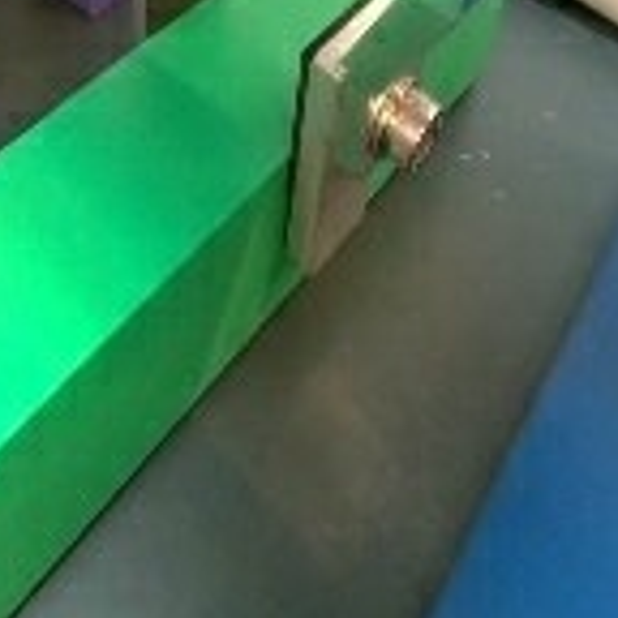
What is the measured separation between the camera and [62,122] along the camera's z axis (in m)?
0.115

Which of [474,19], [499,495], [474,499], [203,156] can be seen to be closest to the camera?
[499,495]

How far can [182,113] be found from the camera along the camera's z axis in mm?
122

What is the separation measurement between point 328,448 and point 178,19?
0.072 metres

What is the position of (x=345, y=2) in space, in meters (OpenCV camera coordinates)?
(0.007, -0.049, 0.144)

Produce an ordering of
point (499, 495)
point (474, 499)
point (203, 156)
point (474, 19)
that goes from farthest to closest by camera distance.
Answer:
point (474, 19)
point (474, 499)
point (203, 156)
point (499, 495)

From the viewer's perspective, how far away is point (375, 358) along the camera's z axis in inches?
5.99

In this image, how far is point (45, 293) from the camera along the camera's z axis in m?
0.099

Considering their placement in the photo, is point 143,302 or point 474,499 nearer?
point 143,302

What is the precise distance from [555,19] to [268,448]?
154 millimetres

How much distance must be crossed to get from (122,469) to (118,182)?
0.132ft

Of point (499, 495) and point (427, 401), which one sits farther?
point (427, 401)

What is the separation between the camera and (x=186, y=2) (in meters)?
0.137

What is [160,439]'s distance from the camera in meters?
0.132

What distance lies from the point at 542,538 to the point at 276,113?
0.069 m

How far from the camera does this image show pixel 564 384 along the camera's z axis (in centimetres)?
10.9

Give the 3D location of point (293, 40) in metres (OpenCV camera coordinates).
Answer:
(-0.003, -0.041, 0.136)

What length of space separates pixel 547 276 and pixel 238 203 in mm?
89

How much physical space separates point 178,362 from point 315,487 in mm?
34

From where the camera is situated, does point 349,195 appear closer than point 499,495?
No

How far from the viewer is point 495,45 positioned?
0.216 meters

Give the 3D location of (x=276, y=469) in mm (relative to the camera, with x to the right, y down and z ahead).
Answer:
(-7, 24, 136)

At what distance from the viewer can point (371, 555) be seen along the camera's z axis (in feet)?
0.427
